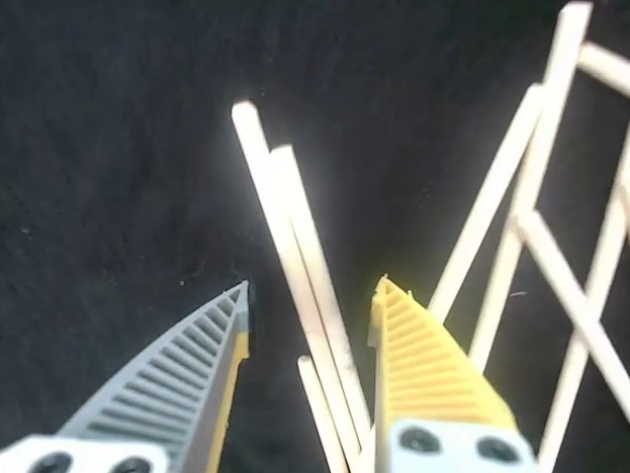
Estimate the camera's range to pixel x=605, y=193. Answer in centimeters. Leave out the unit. 12.8
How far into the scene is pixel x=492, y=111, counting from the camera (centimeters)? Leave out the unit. 11.6
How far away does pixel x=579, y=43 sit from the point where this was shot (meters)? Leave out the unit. 0.112
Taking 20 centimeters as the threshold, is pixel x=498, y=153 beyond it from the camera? no
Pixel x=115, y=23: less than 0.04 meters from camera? no
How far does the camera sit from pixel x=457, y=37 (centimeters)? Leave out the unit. 10.9
